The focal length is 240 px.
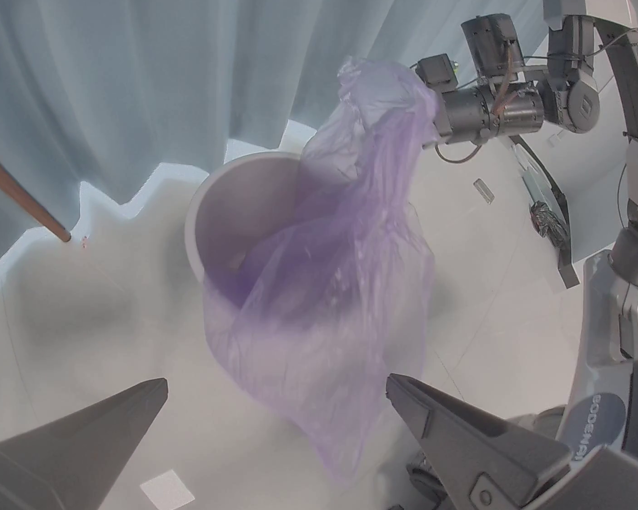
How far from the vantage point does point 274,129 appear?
0.53 m

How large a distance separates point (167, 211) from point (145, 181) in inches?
3.72

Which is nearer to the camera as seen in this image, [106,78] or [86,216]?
[106,78]

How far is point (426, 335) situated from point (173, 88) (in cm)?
74.1

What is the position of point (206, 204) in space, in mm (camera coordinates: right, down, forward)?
(-123, -58, 239)

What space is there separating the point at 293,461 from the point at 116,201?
2.053 ft

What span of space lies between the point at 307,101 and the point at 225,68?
33.5 cm

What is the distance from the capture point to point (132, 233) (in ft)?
1.30

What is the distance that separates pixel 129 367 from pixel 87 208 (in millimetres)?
376

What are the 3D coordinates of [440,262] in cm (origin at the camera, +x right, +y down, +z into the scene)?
(35.5, 1.8, 66.5)

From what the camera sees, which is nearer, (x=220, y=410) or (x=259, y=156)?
(x=259, y=156)

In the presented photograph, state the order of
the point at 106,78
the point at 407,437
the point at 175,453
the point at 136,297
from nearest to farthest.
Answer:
the point at 106,78 → the point at 175,453 → the point at 136,297 → the point at 407,437

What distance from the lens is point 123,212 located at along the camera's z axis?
405mm

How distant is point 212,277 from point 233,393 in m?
0.27

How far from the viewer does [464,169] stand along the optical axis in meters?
0.99

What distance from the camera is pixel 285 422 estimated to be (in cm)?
36.1

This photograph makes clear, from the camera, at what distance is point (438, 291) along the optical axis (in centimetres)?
61.4

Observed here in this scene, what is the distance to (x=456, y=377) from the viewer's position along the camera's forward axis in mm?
529

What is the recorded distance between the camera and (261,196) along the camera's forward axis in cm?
33.4

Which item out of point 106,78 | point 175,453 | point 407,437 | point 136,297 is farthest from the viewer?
point 407,437

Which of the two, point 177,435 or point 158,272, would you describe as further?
point 158,272

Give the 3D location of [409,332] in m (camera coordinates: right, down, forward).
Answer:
(0.212, 0.176, 0.523)

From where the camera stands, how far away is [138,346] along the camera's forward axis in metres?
0.32
